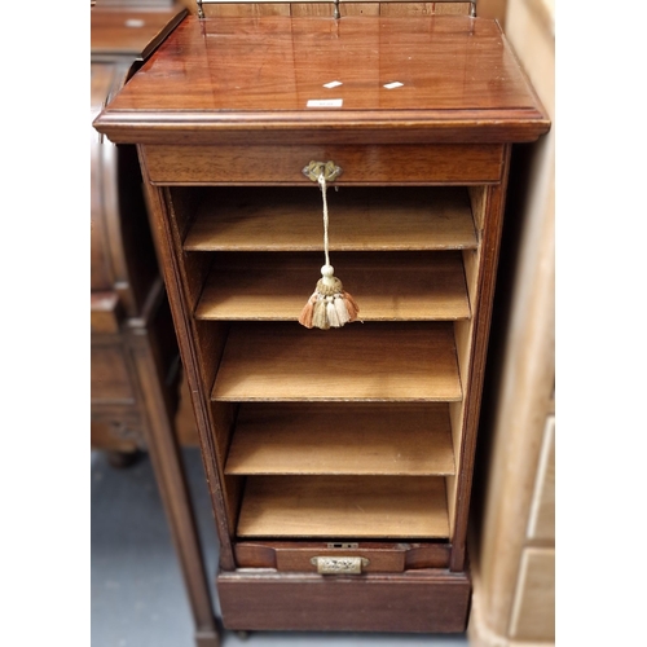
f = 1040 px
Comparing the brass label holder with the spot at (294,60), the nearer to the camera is the spot at (294,60).
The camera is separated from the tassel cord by 45.5 inches.
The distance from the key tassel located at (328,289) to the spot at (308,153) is 6.1 inches.
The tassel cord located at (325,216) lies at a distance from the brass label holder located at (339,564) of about 22.2 inches.
